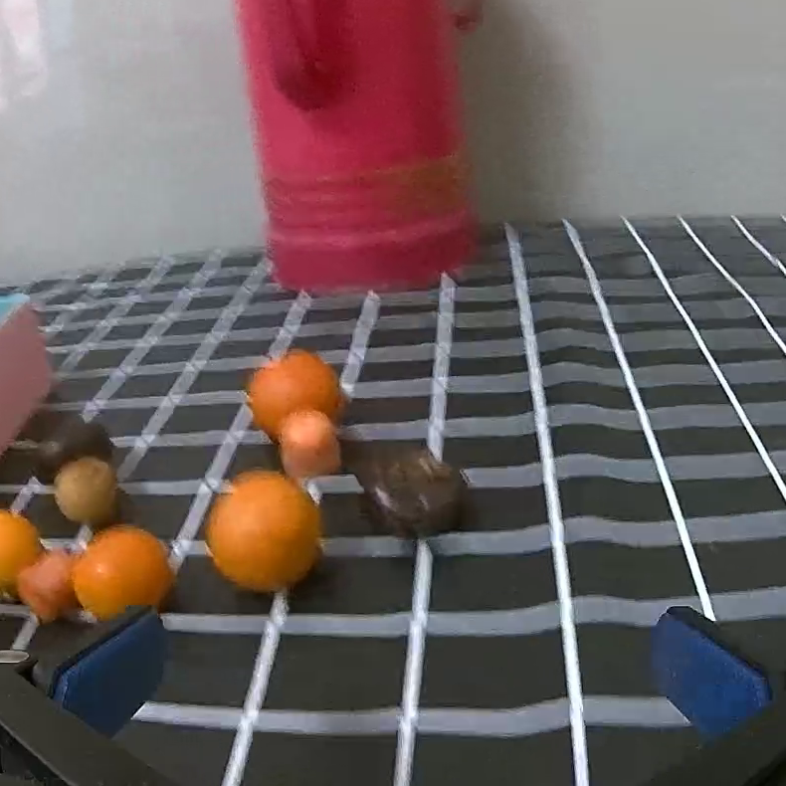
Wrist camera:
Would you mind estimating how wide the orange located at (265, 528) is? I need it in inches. I'd say 1.5 inches.
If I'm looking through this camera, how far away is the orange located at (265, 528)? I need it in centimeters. That's 23.3 centimeters.
